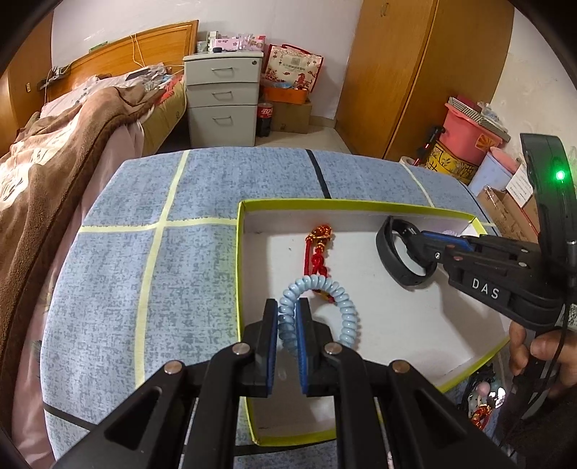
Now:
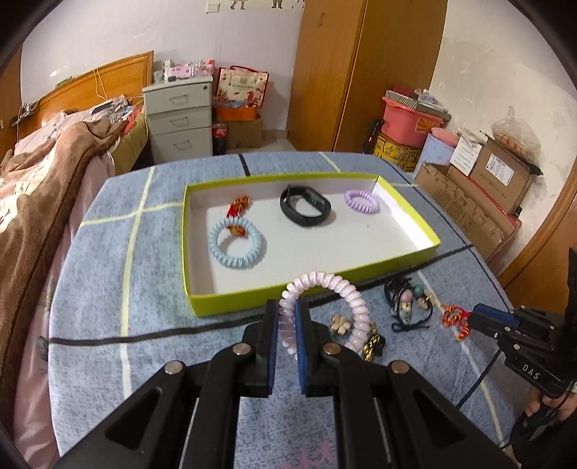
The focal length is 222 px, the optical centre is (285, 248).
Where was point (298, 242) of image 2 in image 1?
[396, 315]
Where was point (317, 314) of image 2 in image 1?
hidden
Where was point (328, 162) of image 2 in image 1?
[415, 182]
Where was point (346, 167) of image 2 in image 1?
[433, 192]
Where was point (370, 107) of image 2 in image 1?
[430, 111]
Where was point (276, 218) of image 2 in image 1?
[371, 268]
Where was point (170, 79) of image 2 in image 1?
[215, 51]
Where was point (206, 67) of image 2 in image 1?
[256, 42]
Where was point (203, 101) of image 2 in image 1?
[251, 77]
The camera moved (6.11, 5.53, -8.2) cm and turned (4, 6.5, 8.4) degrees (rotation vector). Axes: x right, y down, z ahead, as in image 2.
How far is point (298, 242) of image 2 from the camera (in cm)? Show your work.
Match in image 1: (396, 315)
Lens distortion: too large to triangulate
Estimated depth ≈ 23.4 cm
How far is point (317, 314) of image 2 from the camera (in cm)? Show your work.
Match in image 1: hidden, so can't triangulate
Estimated depth ≈ 18.3 cm
